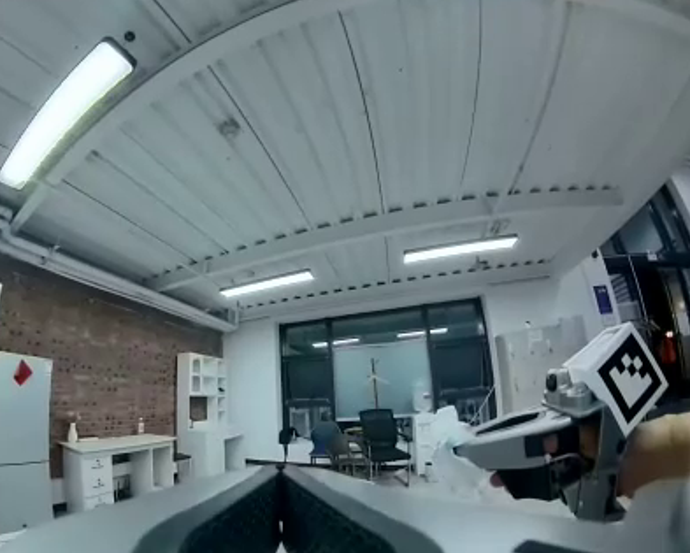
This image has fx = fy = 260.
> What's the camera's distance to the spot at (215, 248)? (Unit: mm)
2822 mm.
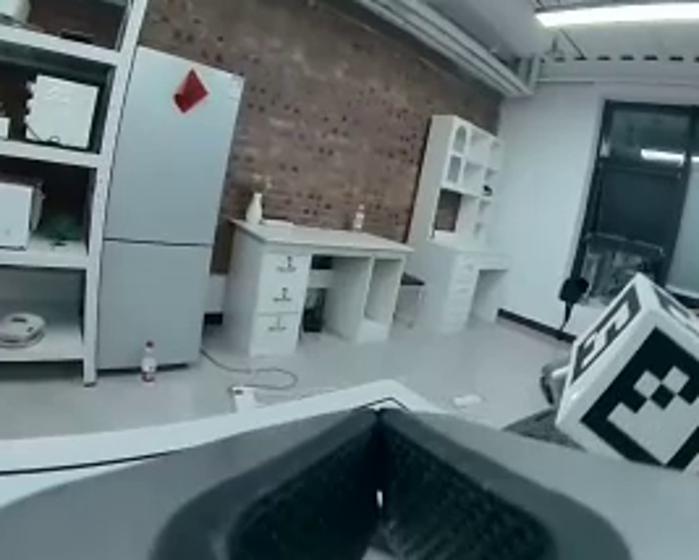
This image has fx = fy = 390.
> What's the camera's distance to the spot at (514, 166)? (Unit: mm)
4018 mm.
